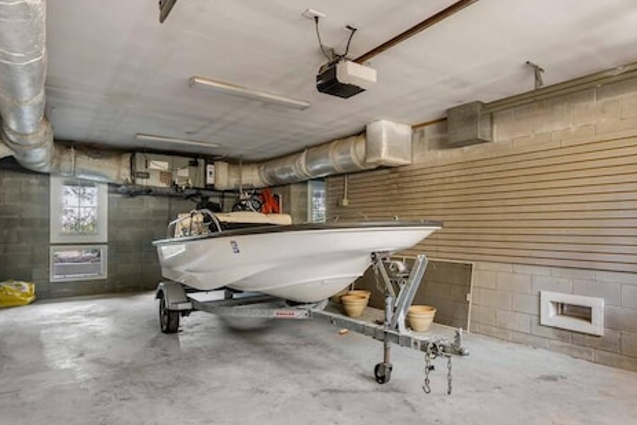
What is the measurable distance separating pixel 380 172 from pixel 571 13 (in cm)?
372

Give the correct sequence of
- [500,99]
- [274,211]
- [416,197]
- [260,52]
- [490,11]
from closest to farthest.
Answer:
[490,11]
[260,52]
[500,99]
[416,197]
[274,211]

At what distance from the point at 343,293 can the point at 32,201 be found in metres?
5.63

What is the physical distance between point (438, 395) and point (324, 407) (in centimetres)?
83

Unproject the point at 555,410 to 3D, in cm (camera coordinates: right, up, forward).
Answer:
(157, -132, 257)

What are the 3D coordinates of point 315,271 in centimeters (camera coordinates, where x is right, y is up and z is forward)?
(-1, -48, 332)

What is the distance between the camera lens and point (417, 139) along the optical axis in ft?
18.2

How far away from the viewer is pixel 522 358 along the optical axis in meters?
3.65

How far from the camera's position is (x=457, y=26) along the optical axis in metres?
2.87

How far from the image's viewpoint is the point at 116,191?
27.1ft

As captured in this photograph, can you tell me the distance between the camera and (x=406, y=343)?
2.79m

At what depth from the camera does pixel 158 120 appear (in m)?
5.50

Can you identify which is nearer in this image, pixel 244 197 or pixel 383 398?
pixel 383 398

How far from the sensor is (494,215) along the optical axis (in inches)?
177

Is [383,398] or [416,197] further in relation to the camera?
[416,197]

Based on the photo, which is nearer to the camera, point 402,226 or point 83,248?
point 402,226

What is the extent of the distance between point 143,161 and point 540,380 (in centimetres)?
643

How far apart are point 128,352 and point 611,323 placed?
450 centimetres

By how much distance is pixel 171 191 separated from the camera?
783 centimetres

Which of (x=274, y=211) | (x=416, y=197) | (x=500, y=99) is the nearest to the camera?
(x=500, y=99)

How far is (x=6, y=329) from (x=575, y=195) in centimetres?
649

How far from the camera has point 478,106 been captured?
4434 mm

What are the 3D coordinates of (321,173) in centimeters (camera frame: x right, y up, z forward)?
(7, 61, 660)
